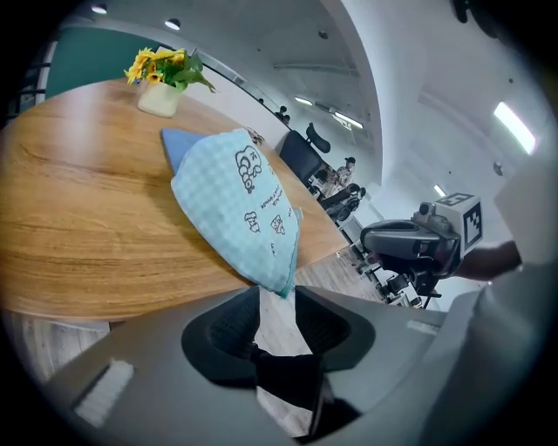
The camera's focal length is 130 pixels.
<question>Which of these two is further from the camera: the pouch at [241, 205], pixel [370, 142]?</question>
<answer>pixel [370, 142]</answer>
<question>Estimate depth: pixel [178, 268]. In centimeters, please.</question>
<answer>9.0</answer>
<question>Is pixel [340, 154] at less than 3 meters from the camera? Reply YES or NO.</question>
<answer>NO</answer>
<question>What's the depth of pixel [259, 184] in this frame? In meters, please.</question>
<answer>0.136</answer>
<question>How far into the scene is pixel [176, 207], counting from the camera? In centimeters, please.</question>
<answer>12.0</answer>
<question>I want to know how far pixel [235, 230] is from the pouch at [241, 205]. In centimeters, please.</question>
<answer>2.5</answer>
